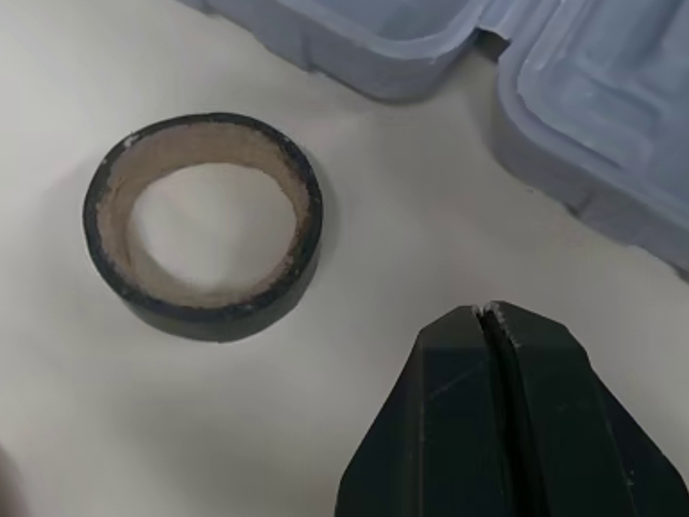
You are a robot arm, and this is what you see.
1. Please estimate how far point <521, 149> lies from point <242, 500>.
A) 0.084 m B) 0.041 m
A
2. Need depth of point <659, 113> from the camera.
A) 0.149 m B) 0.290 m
A
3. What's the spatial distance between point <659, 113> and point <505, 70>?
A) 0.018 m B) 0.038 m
B
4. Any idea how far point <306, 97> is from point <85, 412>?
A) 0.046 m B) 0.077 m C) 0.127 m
B
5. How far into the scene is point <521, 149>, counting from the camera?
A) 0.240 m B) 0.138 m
B
